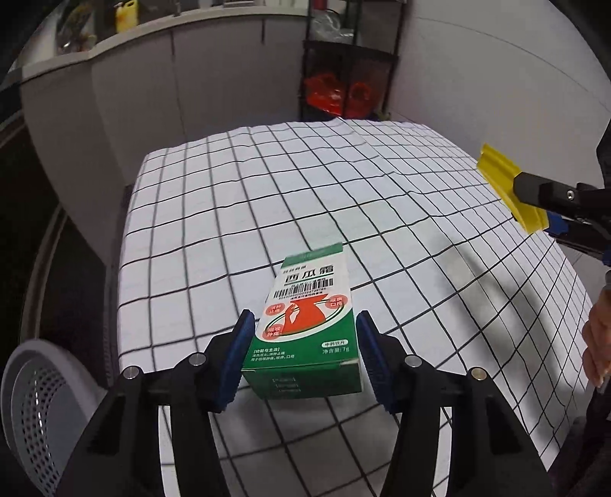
The image puts point (225, 348) at a depth of 8.5 cm.
The image puts the checked tabletop at (267, 214) at a depth of 24.5 cm.
Between point (372, 341) and point (481, 123), the more distant from the lens is point (481, 123).
